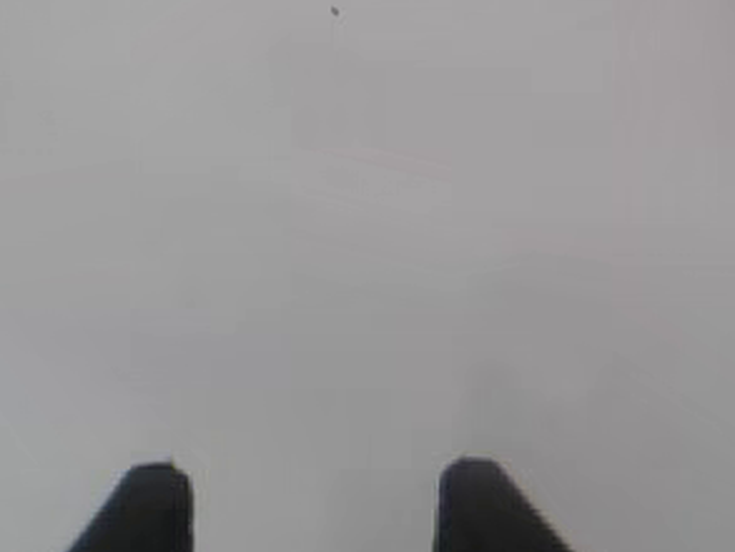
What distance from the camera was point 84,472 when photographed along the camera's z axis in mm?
359

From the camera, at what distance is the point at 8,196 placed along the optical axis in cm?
34.5

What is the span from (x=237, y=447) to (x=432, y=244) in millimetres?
82

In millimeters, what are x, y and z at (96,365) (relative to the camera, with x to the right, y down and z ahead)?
(-78, 26, 354)

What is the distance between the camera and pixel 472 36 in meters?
0.341

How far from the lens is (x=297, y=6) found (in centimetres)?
33.9

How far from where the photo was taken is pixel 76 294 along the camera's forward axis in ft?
1.150

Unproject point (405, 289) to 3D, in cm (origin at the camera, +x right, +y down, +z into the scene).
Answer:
(1.1, 0.4, 35.3)

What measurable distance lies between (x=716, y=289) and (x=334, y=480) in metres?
0.121

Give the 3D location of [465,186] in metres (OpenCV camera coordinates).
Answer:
(0.027, -0.025, 0.348)

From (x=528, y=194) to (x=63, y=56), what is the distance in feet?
0.446

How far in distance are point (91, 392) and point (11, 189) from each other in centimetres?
6.3

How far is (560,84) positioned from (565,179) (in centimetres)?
2.7

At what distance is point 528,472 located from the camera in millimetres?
363

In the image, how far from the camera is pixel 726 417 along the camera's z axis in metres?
0.362

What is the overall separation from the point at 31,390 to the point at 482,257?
0.136 metres

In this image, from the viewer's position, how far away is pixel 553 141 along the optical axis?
34.7 cm

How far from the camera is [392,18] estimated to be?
0.340 meters
